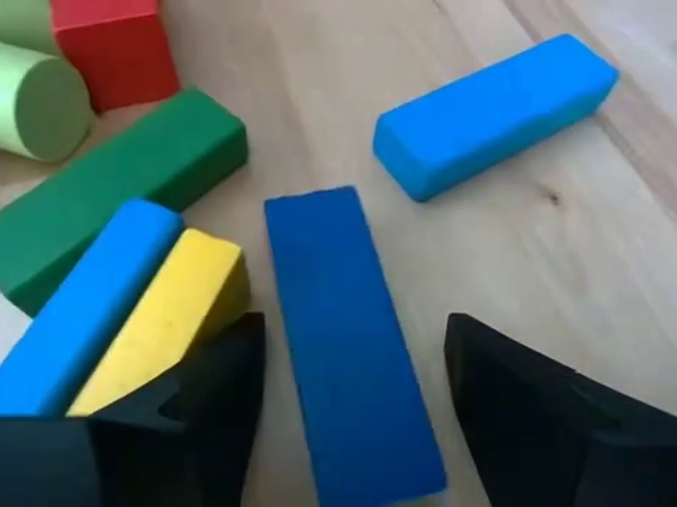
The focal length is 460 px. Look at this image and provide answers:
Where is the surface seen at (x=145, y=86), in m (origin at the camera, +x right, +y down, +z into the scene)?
(-0.060, -0.052, 0.137)

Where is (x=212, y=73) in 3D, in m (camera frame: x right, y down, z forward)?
(-0.043, -0.061, 0.151)

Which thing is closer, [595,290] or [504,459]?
[504,459]

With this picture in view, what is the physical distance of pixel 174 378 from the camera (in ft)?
0.227

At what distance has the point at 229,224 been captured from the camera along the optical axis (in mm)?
123

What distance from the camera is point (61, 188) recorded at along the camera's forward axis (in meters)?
0.107

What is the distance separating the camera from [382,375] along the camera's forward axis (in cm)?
9.1

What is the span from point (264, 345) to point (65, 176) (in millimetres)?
66

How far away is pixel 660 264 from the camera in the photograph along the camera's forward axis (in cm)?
13.0

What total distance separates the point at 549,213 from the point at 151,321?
0.110m

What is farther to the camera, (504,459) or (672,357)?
(672,357)

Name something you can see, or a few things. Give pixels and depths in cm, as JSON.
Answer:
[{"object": "dark blue bar", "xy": [347, 338], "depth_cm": 9.4}]

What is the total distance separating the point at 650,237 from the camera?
134mm

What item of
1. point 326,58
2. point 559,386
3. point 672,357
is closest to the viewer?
point 559,386

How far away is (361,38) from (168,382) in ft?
0.467

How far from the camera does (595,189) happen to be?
0.461 ft

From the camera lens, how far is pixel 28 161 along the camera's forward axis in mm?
127

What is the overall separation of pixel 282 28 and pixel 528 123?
0.303 ft
